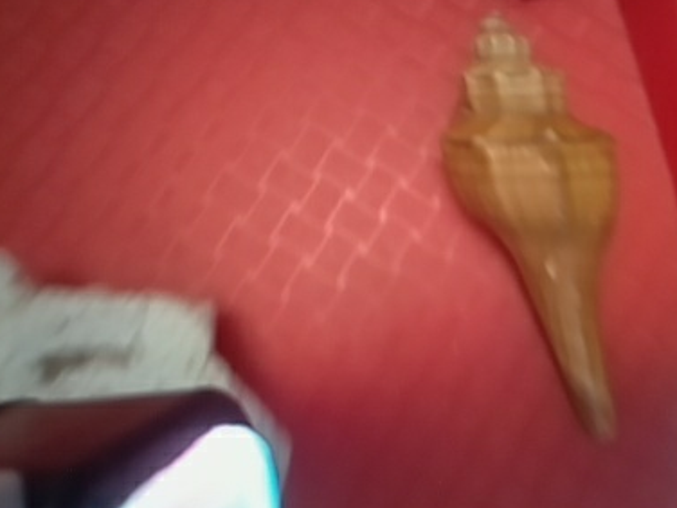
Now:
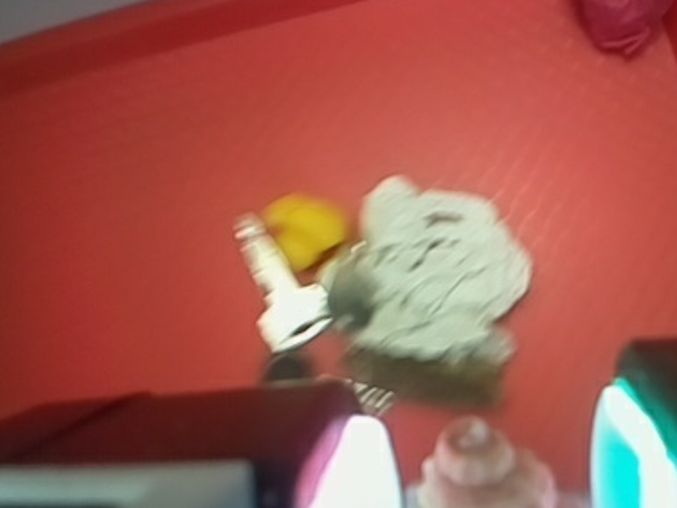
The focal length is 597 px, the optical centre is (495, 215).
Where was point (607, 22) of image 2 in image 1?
out of view
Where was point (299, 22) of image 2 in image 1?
out of view
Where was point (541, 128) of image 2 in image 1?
[350, 130]
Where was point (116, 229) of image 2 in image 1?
out of view
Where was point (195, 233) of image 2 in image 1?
out of view
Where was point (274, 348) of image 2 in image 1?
out of view
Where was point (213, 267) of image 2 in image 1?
out of view
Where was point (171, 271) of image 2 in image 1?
out of view
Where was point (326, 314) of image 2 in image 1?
out of view
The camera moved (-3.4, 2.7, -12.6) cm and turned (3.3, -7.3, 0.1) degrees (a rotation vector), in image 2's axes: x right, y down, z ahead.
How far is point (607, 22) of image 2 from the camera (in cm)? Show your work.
Same point in image 1: out of view, so can't triangulate
Depth by eye: about 24.6 cm
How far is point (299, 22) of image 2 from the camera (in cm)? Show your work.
Same point in image 1: out of view, so can't triangulate
Depth by eye: about 26.4 cm
